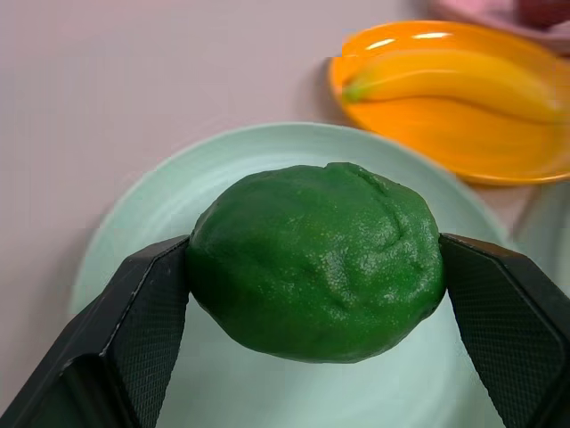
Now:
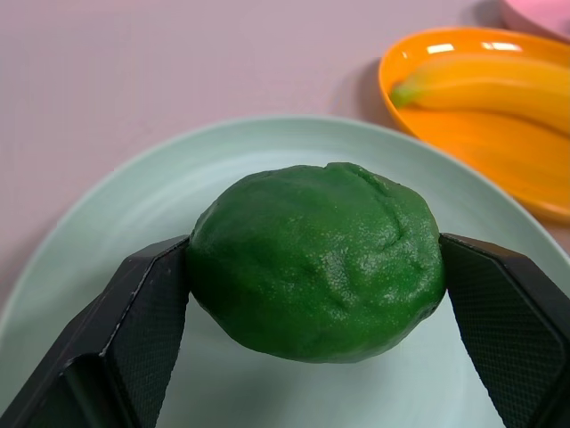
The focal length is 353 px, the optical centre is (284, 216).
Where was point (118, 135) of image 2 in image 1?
[108, 156]
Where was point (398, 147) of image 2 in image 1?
[354, 141]
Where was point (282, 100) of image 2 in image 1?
[249, 106]
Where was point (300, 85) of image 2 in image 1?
[263, 90]
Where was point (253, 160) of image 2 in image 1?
[233, 165]
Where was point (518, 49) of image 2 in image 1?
[449, 37]
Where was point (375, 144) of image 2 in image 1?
[335, 140]
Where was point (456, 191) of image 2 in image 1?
[404, 172]
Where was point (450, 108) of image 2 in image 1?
[395, 98]
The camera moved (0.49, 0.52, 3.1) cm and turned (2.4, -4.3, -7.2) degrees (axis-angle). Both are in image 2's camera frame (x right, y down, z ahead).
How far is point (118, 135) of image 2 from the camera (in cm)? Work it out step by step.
Match in image 1: (108, 156)
Lens distortion: small
Without the rotation = (108, 156) rotated by (-2.4, 4.3, 7.2) degrees = (149, 154)
Shift in x = 149 − 118 = 31 px
Pixels from centre = 149 − 284 = -135 px
Depth = (focal length × move right − pixels from centre × move ahead) / shift = (353 × 0.49 − (-135) × 3.1) / 31 = (172.97 − (-418.5)) / 31 = 591.47 / 31 = 19.1 cm
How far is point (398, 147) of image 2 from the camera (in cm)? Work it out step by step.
Match in image 1: (354, 141)
Lens distortion: small
Without the rotation = (354, 141) rotated by (-2.4, 4.3, 7.2) degrees = (389, 166)
Shift in y = 166 − 147 = 19 px
Pixels from centre = 166 − 216 = -50 px
Depth = (focal length × move down − pixels from centre × move ahead) / shift = (353 × 0.52 − (-50) × 3.1) / 19 = (183.56 − (-155)) / 19 = 338.56 / 19 = 17.8 cm
